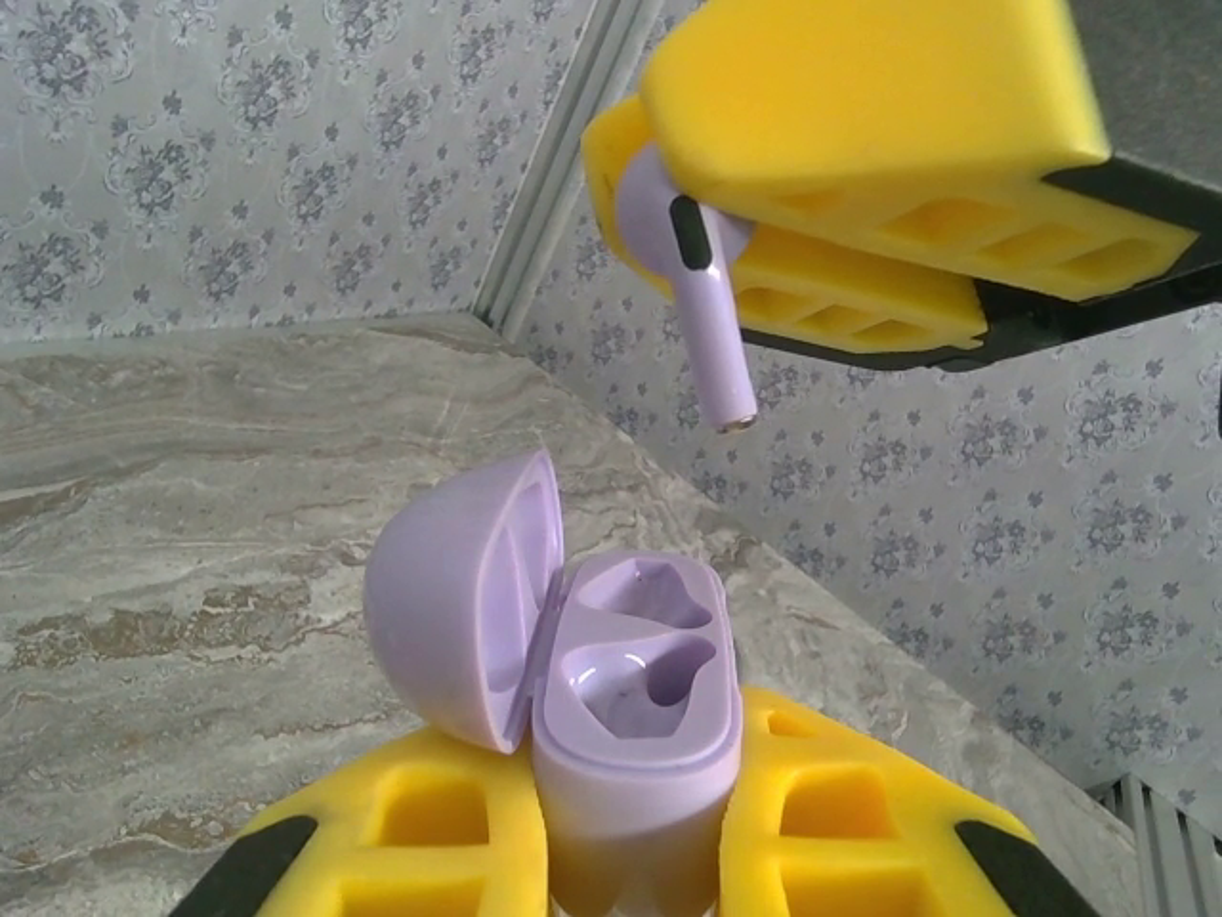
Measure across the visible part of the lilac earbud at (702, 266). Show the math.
Physical span ≈ 2.4 cm
Opposite edges: (648, 146), (746, 362)
Span in pixels = √((746 − 648)² + (362 − 146)²) = 237 px
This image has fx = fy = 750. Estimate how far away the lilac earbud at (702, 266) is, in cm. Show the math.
Distance = focal length × physical span / span in pixels = 750 × 2.4 / 237 = 7.6 cm
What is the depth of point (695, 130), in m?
0.072
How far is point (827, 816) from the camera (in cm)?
6.8
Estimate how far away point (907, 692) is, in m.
0.562
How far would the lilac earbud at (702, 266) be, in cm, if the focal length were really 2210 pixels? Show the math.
Distance = focal length × physical span / span in pixels = 2210 × 2.4 / 237 = 22.4 cm
